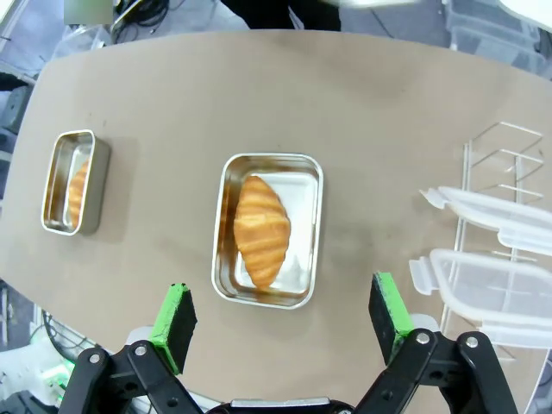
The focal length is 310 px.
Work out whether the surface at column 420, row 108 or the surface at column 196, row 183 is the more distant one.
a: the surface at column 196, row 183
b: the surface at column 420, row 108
a
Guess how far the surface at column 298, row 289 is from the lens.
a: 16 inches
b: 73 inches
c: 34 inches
a
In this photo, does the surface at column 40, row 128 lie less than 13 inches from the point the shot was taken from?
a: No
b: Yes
a
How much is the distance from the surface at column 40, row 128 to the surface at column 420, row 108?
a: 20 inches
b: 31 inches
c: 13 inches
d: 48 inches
b
